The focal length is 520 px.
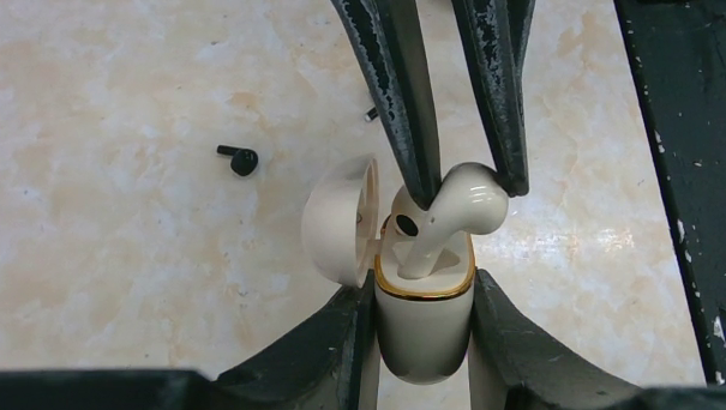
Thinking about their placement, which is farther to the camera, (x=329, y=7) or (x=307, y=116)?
(x=329, y=7)

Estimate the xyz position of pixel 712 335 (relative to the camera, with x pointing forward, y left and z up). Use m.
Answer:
(0.277, -0.203, -0.076)

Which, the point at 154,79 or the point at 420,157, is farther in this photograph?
the point at 154,79

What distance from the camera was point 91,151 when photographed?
0.364 m

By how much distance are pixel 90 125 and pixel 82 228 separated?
76 mm

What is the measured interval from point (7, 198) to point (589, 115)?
0.386m

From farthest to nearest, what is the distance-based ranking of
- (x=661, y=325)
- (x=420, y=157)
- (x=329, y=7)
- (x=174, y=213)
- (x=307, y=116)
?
(x=329, y=7)
(x=307, y=116)
(x=174, y=213)
(x=661, y=325)
(x=420, y=157)

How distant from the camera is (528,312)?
295mm

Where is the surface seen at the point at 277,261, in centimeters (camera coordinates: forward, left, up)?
(32.1, 5.1, -3.5)

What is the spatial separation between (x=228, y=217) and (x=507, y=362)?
279 millimetres

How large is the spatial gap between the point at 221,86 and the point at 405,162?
30.8cm

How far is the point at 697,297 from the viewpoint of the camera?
0.287 m

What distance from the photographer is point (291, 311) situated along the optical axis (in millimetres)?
308

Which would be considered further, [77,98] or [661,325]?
[77,98]

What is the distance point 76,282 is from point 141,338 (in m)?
0.056

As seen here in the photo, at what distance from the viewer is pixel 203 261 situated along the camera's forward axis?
0.325 m

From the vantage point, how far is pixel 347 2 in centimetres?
9.0

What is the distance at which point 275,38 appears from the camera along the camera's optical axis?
0.393 metres

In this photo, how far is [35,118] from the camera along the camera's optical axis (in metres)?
0.379

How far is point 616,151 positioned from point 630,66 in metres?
0.079

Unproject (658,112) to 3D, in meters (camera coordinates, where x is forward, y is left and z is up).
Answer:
(0.340, -0.205, 0.065)

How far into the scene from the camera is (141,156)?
0.360 m

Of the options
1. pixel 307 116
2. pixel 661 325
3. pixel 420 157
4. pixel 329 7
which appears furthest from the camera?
pixel 329 7
